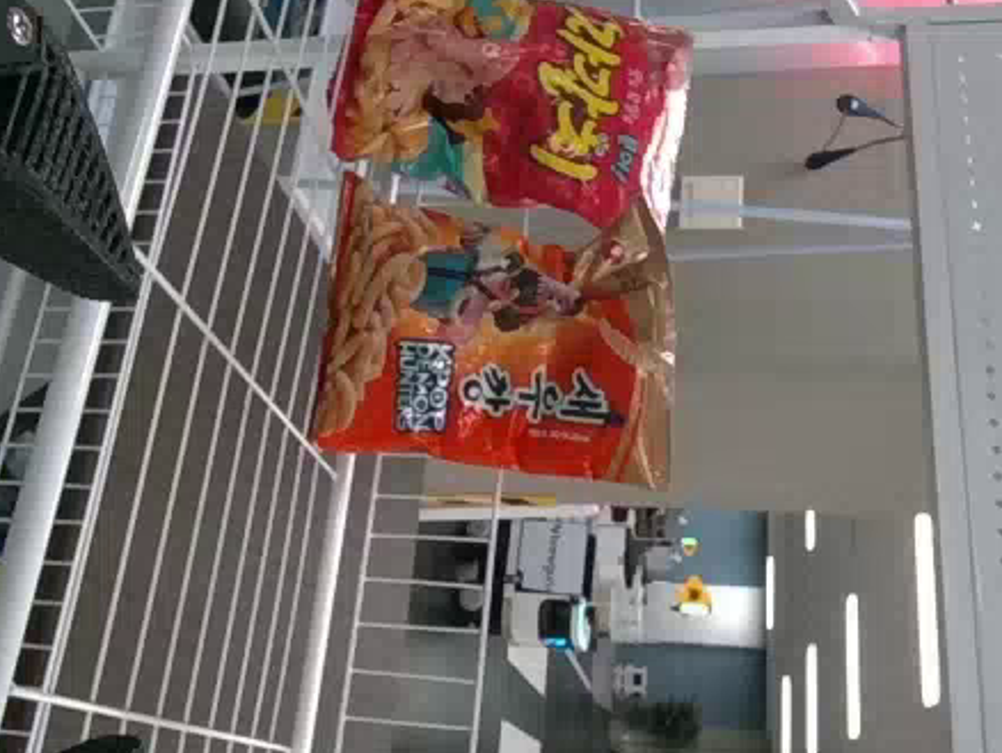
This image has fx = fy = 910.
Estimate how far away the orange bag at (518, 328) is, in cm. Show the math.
Actual size ≈ 19.3 cm
Opposite edges: (330, 305), (672, 347)
Apparent size = sqrt((672 - 330)^2 + (347 - 305)^2) = 345 px
Depth = focal length * actual size / apparent size = 910 * 19.3 / 345 = 50.9 cm
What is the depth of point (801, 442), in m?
1.870
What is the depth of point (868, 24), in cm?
60.2
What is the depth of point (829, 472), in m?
1.992
